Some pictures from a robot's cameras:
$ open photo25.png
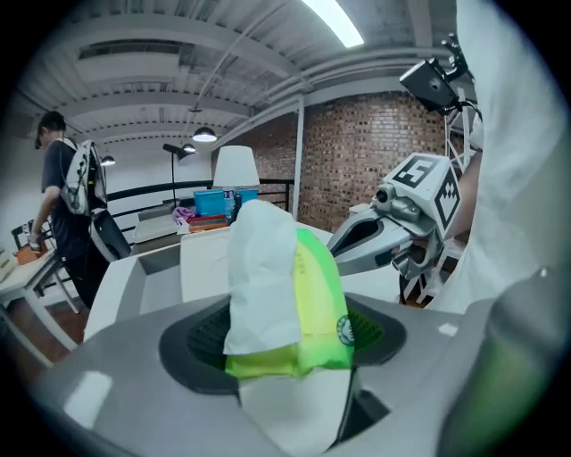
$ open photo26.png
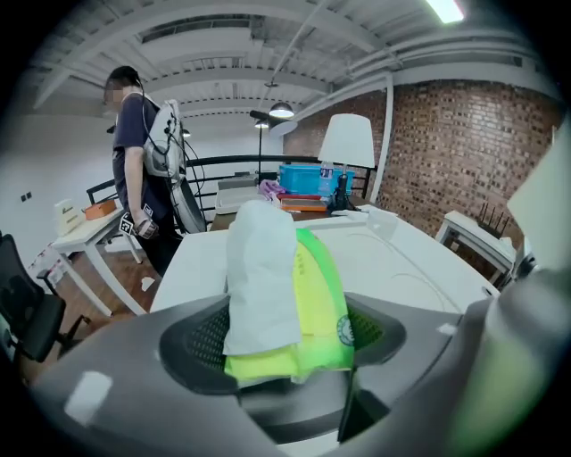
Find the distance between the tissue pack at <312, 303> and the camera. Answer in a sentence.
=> The distance between the camera and the tissue pack at <312, 303> comes out to 8.2 centimeters.
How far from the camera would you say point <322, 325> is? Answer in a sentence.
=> From the lens, point <322, 325> is about 7.2 centimeters away.
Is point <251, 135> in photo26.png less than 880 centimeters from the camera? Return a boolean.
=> true
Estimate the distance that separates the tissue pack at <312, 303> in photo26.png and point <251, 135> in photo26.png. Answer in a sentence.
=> The vector from the tissue pack at <312, 303> in photo26.png to point <251, 135> in photo26.png has a length of 615.5 centimeters.
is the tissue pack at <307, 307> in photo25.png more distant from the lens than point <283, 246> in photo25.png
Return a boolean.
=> false
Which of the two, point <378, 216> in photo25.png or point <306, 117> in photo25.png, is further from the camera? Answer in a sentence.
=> Between point <378, 216> in photo25.png and point <306, 117> in photo25.png, the object deeper in the scene is point <306, 117> in photo25.png.
